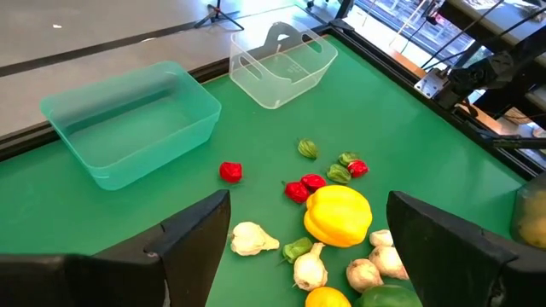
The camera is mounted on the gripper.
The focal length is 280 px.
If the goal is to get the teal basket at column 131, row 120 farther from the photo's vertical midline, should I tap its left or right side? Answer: right
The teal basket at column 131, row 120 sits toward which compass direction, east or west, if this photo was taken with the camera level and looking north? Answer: west
